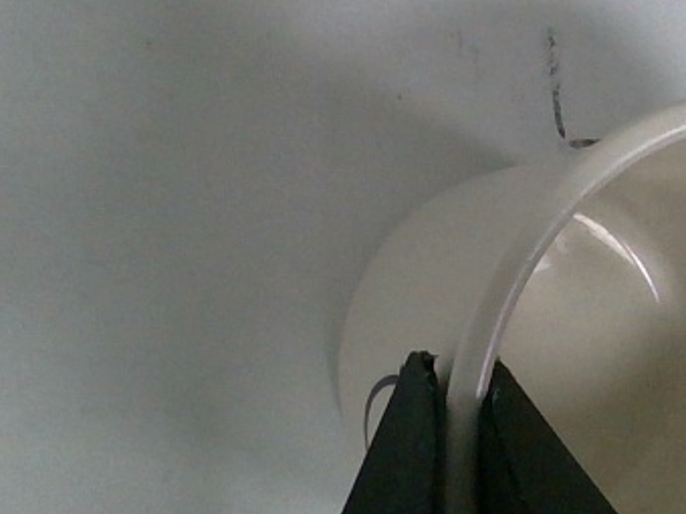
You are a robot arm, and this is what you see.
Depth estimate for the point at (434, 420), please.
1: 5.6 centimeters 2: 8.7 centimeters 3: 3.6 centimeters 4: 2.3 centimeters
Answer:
2
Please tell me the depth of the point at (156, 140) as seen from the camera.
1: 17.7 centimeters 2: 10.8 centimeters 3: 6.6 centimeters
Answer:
1
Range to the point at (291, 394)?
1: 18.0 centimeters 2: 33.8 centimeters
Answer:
1
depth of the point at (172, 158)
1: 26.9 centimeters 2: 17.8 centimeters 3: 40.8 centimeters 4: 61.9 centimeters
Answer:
2
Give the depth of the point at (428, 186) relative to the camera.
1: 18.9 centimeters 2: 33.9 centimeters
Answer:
1
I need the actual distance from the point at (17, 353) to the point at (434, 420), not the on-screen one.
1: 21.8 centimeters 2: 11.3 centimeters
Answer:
2
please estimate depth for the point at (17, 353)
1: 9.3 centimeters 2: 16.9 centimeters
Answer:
2
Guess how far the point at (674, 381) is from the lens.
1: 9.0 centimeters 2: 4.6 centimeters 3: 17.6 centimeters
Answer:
3
